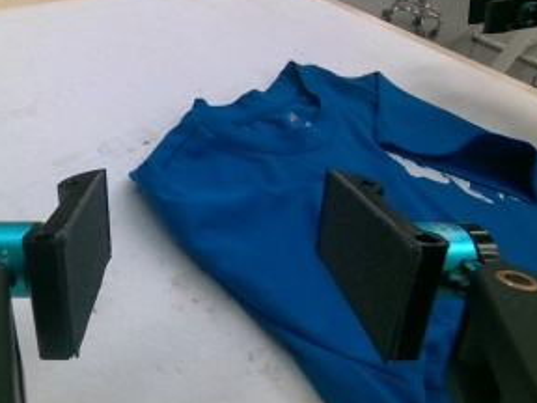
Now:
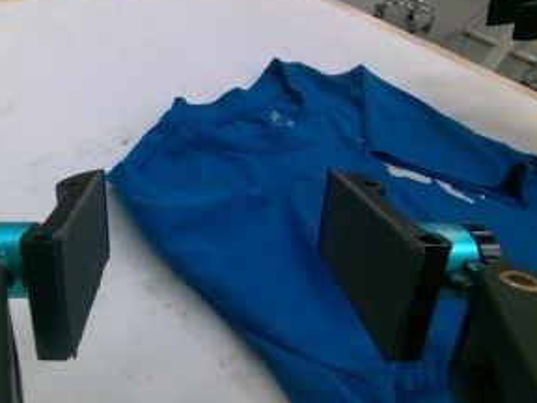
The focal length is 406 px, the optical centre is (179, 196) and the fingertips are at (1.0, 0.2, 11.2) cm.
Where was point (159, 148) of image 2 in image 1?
[181, 148]
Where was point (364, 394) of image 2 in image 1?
[394, 388]
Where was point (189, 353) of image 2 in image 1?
[218, 347]
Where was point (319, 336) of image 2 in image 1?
[346, 331]
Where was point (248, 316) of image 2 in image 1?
[275, 311]
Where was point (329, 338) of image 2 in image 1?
[356, 333]
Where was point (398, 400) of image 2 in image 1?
[427, 394]
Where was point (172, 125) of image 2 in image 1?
[193, 126]
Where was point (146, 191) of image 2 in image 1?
[171, 189]
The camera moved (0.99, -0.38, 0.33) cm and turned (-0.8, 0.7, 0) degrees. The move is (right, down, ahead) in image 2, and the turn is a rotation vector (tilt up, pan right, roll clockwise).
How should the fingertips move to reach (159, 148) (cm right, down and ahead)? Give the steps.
Same point in image 1: (181, 148)
Lens distortion: small
Corrected for the turn = (181, 148) rotated by (0.8, -0.7, 0) degrees = (176, 142)
Parallax in x = 176 - 159 = 17 px
Pixels from centre = 176 - 179 = -3 px
Depth = (focal length · move right - pixels from centre · move ahead) / parallax = (406 · 0.99 - (-3) · 0.33) / 17 = (401.94 - (-0.99)) / 17 = 402.93 / 17 = 23.7 cm
Right of the camera = (x - centre x) · depth / focal length = (159 - 179) · 23.7 / 406 = -1.2 cm
Down from the camera = (y - centre y) · depth / focal length = (148 - 196) · 23.7 / 406 = -2.8 cm
Offset = (right, down, depth) - fingertips = (-1.2, -2.8, 23.7) - (1.0, 0.2, 11.2) = (-2.2, -3.0, 12.5) cm
Between the fingers? no
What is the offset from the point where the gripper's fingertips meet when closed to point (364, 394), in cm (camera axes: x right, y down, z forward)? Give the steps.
Same point in image 1: (394, 388)
Lens distortion: small
Corrected for the turn = (394, 388) rotated by (0.8, -0.7, 0) degrees = (386, 380)
Parallax in x = 386 - 364 = 22 px
Pixels from centre = 386 - 179 = 207 px
Depth = (focal length · move right - pixels from centre · move ahead) / parallax = (406 · 0.99 - 207 · 0.33) / 22 = (401.94 - 68.31) / 22 = 333.63 / 22 = 15.2 cm
Right of the camera = (x - centre x) · depth / focal length = (364 - 179) · 15.2 / 406 = 6.9 cm
Down from the camera = (y - centre y) · depth / focal length = (394 - 196) · 15.2 / 406 = 7.4 cm
Offset = (right, down, depth) - fingertips = (6.9, 7.4, 15.2) - (1.0, 0.2, 11.2) = (5.9, 7.2, 4.0) cm
Between the fingers? no
